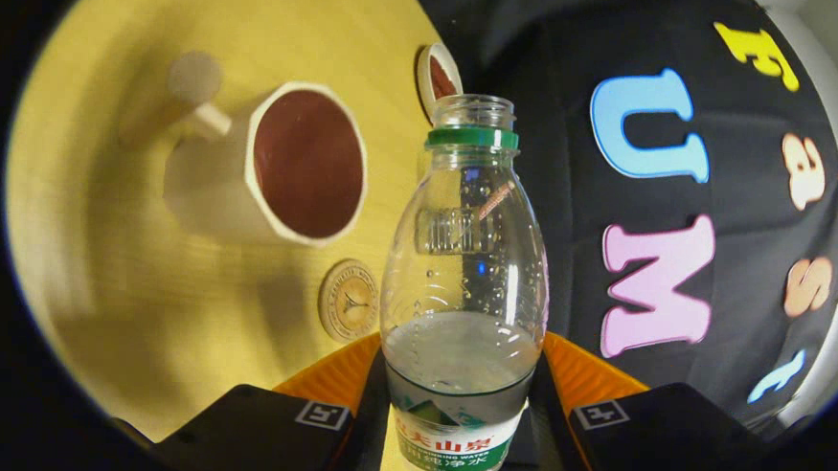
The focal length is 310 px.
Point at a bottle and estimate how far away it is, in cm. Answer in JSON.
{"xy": [466, 278], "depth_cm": 9.3}
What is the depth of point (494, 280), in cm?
9.3
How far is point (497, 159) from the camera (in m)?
0.10
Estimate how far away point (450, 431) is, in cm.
8.9
